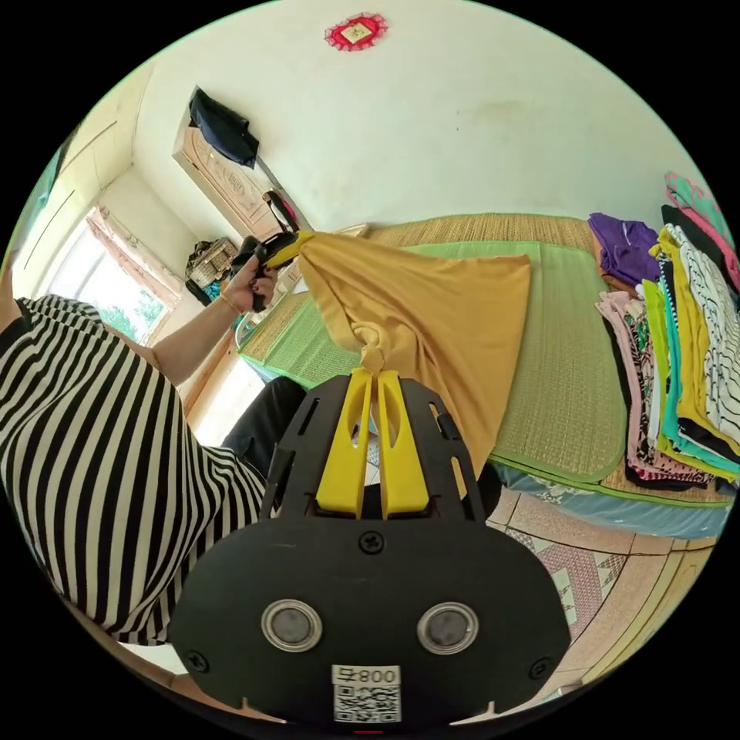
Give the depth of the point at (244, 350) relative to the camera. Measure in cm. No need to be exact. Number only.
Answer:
106
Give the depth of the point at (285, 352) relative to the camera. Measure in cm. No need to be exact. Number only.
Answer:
86
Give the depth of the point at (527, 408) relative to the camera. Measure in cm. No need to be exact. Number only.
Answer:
37
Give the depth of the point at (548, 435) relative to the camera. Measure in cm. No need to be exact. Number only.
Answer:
32
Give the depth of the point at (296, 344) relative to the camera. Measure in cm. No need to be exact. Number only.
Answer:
86
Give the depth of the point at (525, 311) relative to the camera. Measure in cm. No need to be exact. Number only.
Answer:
45
